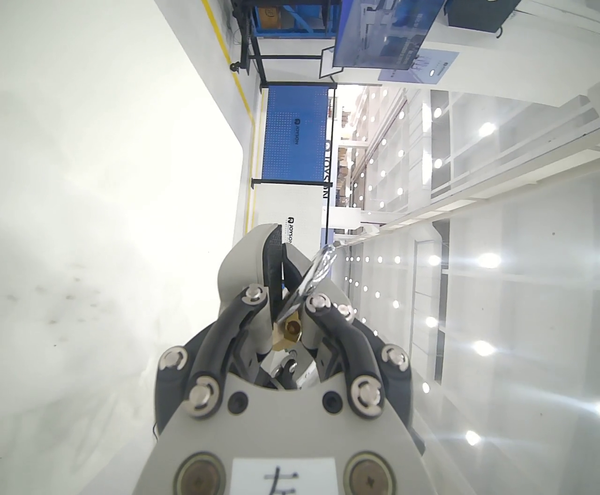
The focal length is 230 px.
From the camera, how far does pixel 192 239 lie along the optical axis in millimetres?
428

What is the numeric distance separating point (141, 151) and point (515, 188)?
667.8 centimetres

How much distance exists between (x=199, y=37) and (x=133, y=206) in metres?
1.849

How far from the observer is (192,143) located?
0.387 meters

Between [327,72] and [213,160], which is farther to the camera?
[327,72]

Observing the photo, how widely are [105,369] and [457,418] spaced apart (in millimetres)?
7820

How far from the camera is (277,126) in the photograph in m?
3.016

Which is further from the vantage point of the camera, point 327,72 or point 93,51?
point 327,72

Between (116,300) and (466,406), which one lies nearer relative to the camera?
(116,300)

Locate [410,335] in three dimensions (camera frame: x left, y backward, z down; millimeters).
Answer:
(-3797, -7004, 2795)

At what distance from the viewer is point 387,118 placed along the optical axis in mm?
7731

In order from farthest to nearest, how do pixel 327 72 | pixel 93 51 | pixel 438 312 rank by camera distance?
pixel 438 312 > pixel 327 72 > pixel 93 51

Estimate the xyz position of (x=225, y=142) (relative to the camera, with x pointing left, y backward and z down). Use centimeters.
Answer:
(15.5, -52.3, -24.9)

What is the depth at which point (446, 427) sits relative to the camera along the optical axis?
547.7cm

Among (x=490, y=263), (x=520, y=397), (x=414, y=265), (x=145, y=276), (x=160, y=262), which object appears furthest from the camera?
(x=414, y=265)

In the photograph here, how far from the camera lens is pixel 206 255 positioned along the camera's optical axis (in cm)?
50.4

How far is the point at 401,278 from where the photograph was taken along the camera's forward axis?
24.931 ft

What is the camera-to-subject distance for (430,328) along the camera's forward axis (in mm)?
6391

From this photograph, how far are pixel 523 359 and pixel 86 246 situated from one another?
654.2 cm

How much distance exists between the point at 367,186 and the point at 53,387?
9.414 m

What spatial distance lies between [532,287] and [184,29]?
6.417 metres

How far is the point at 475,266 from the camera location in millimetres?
5309

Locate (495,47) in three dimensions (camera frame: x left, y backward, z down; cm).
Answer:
(-209.9, -201.7, -205.6)
